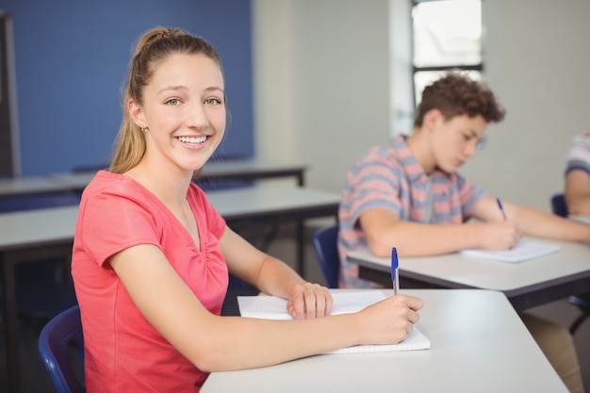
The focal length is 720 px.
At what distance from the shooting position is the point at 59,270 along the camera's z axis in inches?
138

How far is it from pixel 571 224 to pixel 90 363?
168 cm

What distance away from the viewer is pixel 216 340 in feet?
4.08

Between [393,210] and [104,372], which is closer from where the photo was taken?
[104,372]

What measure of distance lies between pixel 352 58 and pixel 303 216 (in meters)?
2.73

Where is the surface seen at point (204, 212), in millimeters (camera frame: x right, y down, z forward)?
(-215, 38, 1719)

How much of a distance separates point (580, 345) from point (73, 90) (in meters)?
3.95

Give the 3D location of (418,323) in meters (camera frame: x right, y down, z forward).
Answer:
(0.26, 0.26, 1.50)

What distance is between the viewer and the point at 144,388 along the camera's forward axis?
4.60ft

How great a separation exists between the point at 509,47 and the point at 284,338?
4469mm

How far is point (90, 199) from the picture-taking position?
138cm

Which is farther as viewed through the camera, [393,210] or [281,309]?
[393,210]

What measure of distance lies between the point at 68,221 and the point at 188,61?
1899mm

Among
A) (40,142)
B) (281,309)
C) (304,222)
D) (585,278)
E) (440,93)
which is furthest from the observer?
(304,222)

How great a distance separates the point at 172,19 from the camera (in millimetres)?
5902

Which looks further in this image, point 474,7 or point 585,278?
point 474,7

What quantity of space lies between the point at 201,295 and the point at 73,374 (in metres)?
0.29

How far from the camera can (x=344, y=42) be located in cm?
607

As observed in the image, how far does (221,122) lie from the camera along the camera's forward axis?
1504mm

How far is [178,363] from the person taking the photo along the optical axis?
4.70 ft

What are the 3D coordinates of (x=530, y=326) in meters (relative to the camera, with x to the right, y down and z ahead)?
(0.72, 0.40, 2.21)

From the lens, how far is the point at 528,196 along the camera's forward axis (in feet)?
17.5

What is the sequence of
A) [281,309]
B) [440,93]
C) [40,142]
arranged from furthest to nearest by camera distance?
[40,142] > [440,93] > [281,309]
